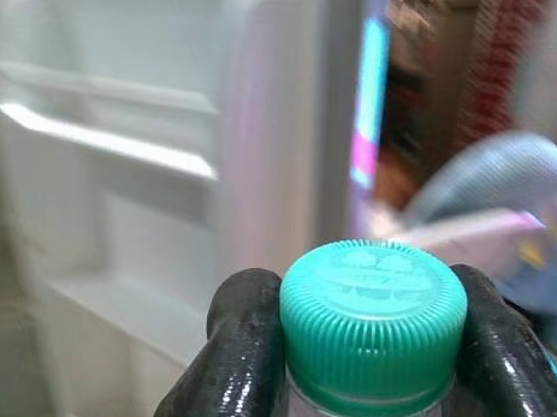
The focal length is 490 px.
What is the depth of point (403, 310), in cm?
7.3
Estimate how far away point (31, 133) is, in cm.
51.6
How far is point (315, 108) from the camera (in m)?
0.360
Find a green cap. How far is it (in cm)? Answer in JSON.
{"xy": [374, 311], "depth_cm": 7.2}
